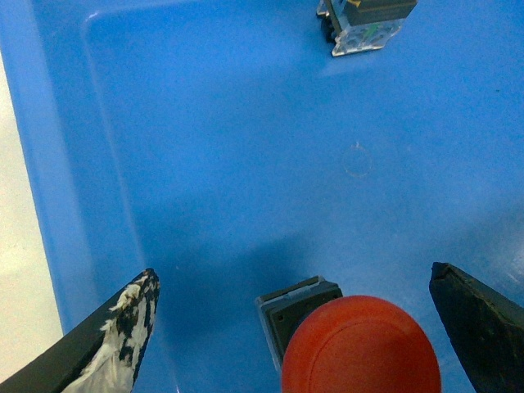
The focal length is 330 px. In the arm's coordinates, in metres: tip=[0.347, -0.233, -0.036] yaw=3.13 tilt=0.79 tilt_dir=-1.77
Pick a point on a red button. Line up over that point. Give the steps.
Red button: at (360, 345)
Spot straight below the gripper: (272, 282)
Offset right in the picture ≈ 0.007 m
Offset up in the picture ≈ -0.015 m
Picture right, in the arm's axes = (cos(yaw), sin(yaw)) = (cos(3.13), sin(3.13)) = (-1.000, 0.012)
Picture up, in the arm's axes = (-sin(yaw), cos(yaw)) = (-0.012, -1.000)
Move = offset right · picture right + offset up · picture up = 0.007 · (-1.000, 0.012) + (-0.015) · (-0.012, -1.000) = (-0.007, 0.015) m
Goal = tip + move = (0.347, -0.233) + (-0.007, 0.015) = (0.340, -0.218) m
Length of the move = √((-0.007)² + 0.015²) = 0.017 m
Lined up already (within 0.02 m)? 0.017 < 0.02, so yes
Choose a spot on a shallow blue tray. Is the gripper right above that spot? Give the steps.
Shallow blue tray: at (205, 164)
Spot straight below the gripper: (272, 282)
Offset right in the picture ≈ -0.030 m
Offset up in the picture ≈ 0.054 m
Picture right, in the arm's axes = (cos(yaw), sin(yaw)) = (cos(3.13), sin(3.13)) = (-1.000, 0.012)
Picture up, in the arm's axes = (-sin(yaw), cos(yaw)) = (-0.012, -1.000)
Move = offset right · picture right + offset up · picture up = -0.030 · (-1.000, 0.012) + 0.054 · (-0.012, -1.000) = (0.029, -0.054) m
Goal = tip + move = (0.347, -0.233) + (0.029, -0.054) = (0.376, -0.287) m
Length of the move = √(0.029² + (-0.054)²) = 0.061 m
Lined up (within 0.02 m)? 0.061 ≥ 0.02, so no
